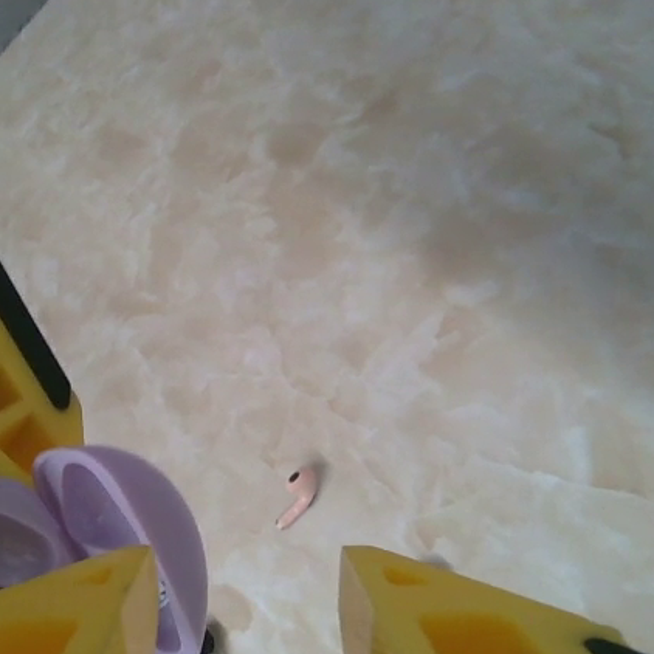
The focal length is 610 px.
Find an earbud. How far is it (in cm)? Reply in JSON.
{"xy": [301, 482], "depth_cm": 29.6}
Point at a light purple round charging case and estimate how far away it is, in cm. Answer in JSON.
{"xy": [112, 501], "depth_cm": 10.3}
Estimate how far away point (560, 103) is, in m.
0.325
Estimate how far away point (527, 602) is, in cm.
7.2
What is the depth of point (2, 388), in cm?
11.5
